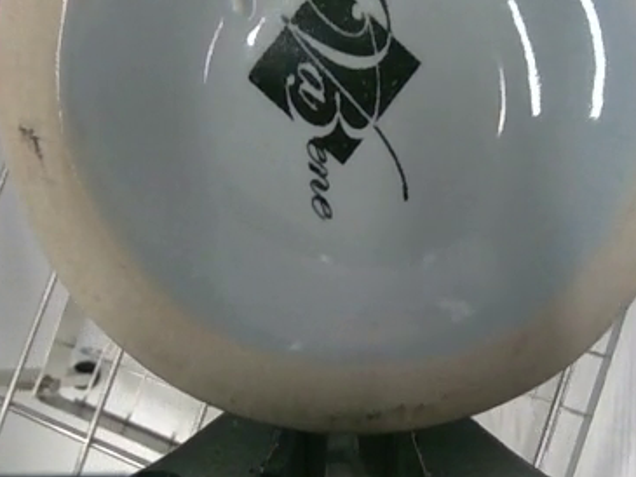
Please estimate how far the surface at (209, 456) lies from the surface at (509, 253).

About 0.045 m.

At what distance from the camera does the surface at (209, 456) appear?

About 0.082 m.

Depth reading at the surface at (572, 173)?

About 0.084 m.

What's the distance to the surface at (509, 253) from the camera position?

About 0.086 m.

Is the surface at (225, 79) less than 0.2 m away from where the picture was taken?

Yes.

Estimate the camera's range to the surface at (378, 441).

About 0.101 m.

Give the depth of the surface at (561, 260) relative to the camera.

About 0.084 m.

